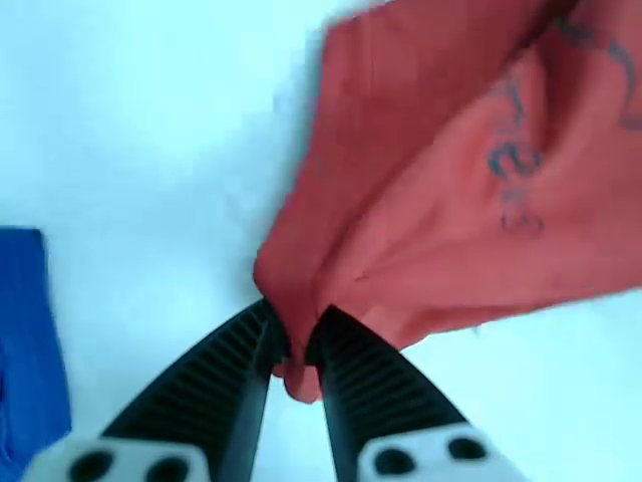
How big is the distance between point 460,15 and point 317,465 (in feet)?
0.656

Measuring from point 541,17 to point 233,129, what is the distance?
0.406 feet

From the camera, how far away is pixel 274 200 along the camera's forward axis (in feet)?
0.640

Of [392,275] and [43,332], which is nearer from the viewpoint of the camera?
[392,275]

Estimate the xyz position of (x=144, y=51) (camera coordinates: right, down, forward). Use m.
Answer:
(-0.074, -0.080, 0.193)

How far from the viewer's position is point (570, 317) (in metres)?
0.185

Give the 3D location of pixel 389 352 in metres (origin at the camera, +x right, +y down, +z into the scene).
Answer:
(0.016, 0.026, 0.106)

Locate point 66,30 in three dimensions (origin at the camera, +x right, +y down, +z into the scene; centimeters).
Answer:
(-11.0, -9.1, 19.6)

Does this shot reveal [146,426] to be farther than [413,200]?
No

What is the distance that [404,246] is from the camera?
16.9cm

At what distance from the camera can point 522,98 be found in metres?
0.163

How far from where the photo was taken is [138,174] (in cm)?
20.2

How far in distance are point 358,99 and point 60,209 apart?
14.5 centimetres

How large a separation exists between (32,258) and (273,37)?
5.80 inches

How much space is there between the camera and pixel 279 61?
0.608 ft

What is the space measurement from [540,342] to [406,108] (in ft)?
0.361

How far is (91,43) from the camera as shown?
0.195 m

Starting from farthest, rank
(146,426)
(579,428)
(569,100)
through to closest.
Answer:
(579,428)
(569,100)
(146,426)

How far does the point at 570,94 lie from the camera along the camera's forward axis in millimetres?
157

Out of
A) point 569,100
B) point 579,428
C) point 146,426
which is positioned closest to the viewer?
point 146,426

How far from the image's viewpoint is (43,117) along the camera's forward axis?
20.4cm

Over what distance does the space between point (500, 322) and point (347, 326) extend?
9.8 cm

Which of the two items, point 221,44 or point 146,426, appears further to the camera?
point 221,44
